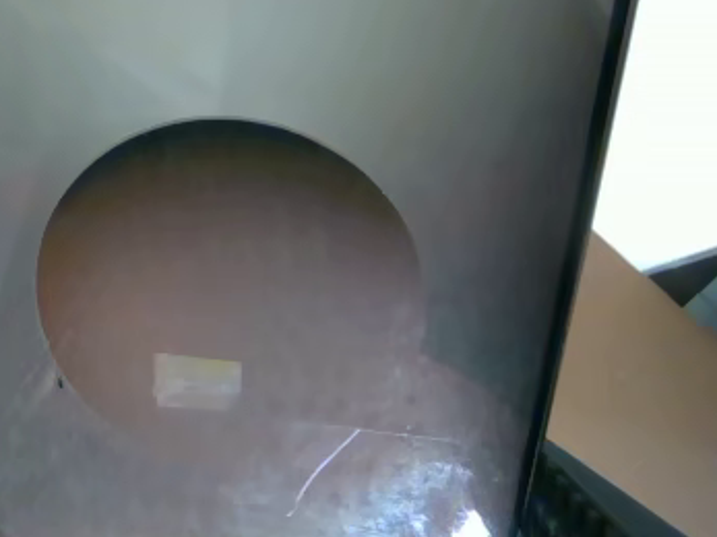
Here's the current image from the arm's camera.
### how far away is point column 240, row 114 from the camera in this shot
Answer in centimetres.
about 6.9 centimeters

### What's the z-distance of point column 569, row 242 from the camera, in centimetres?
about 7.9 centimeters

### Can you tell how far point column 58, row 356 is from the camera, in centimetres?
about 7.8 centimeters

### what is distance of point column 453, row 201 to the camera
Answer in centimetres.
about 7.5 centimeters

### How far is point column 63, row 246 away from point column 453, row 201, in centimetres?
about 4.4 centimeters

